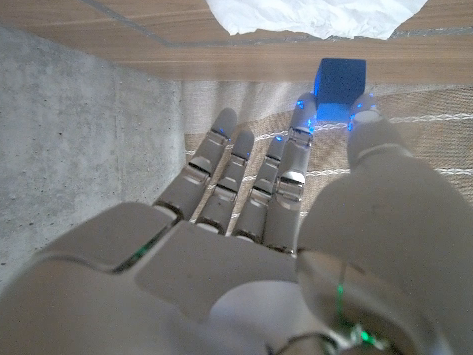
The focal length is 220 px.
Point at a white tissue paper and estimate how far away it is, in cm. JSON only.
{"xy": [322, 15], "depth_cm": 22.8}
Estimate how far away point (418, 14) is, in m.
0.223
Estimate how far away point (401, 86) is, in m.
0.494
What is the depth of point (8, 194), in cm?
37.9
